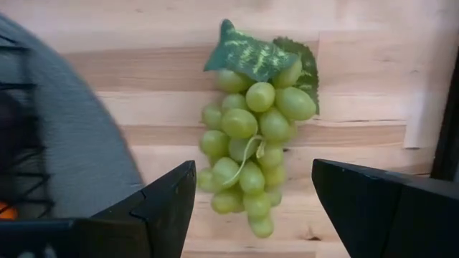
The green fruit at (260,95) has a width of 1.7cm.
